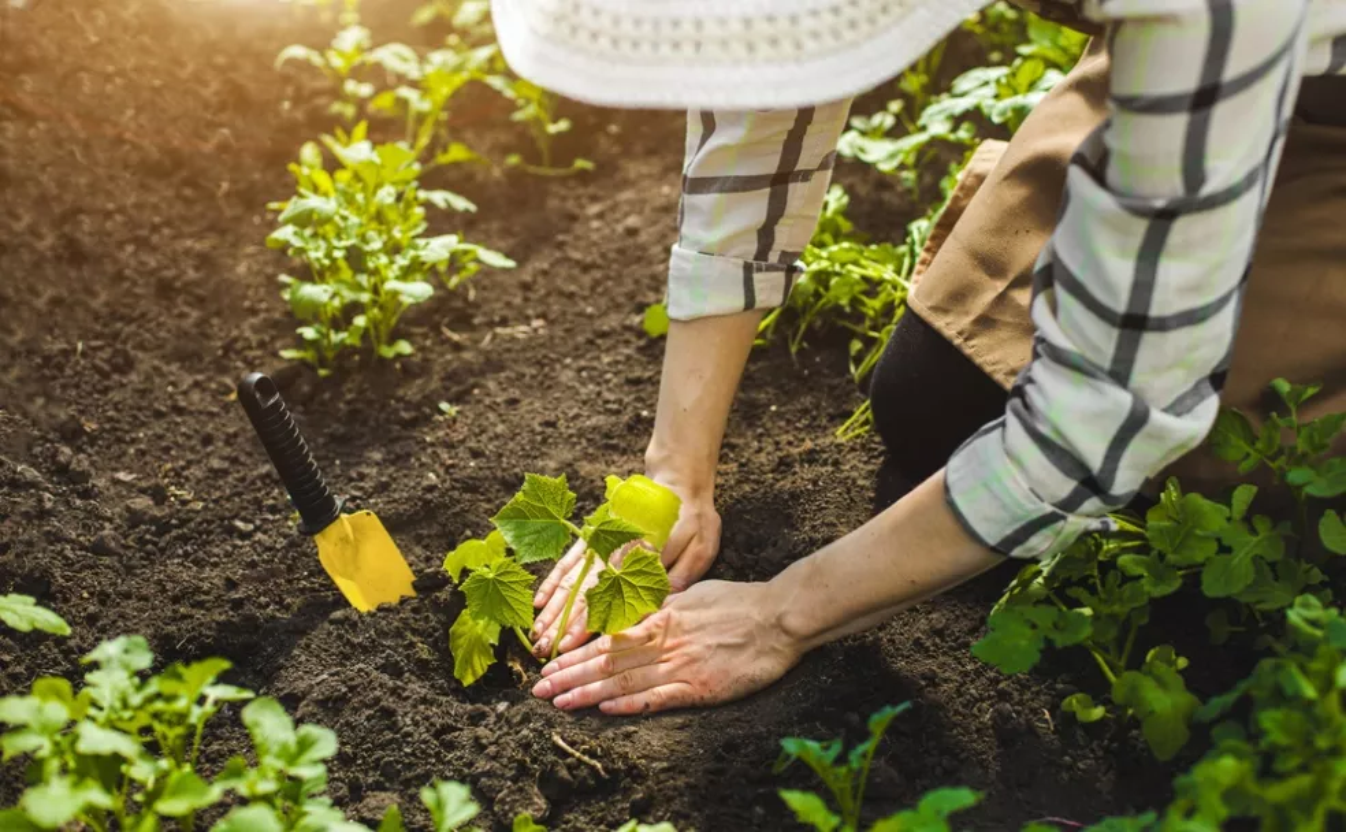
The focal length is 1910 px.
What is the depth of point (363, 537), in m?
1.452
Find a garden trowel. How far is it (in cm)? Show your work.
Position in the image: (323, 512)
Edges: (244, 381), (391, 602)
Apparent size = sqrt((391 - 244)^2 + (602 - 381)^2) = 265 px
Real size ≈ 20.0 cm
Depth = focal length * real size / apparent size = 1910 * 20.0 / 265 = 144.2 cm
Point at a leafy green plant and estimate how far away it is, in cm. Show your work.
Position in the image: (365, 248)
Edges: (330, 371), (365, 125)
Apparent size = sqrt((365 - 330)^2 + (371 - 125)^2) = 248 px
Real size ≈ 21.6 cm
Depth = focal length * real size / apparent size = 1910 * 21.6 / 248 = 166.4 cm
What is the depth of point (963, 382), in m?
1.465
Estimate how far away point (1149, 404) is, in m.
1.133
